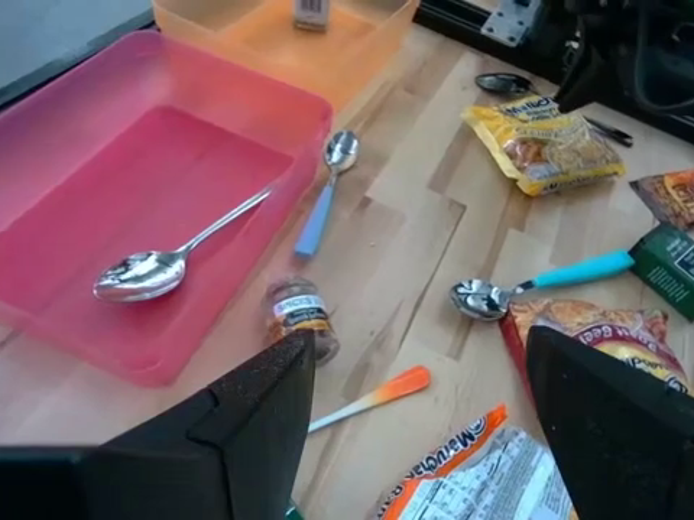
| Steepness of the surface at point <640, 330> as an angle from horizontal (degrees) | 18 degrees |
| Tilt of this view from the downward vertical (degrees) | 36 degrees |
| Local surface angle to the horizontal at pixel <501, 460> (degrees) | 13 degrees |
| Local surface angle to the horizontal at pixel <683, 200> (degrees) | 10 degrees |
